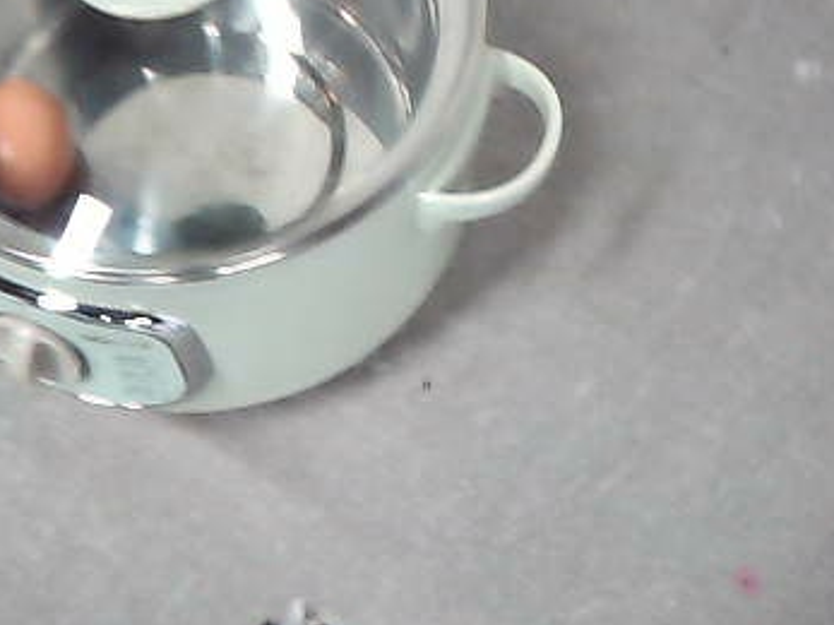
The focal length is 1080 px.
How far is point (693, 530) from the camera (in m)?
0.462
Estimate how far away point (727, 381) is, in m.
0.484
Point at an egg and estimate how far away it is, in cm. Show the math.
Pixel: (20, 145)
Edge pixels: (22, 80), (22, 207)
Size in the image = 207 - 80 = 127 px
Real size: about 5.4 cm
Distance from the camera = focal length * real size / size in the image = 1080 * 5.4 / 127 = 45.9 cm
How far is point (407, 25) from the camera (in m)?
0.440
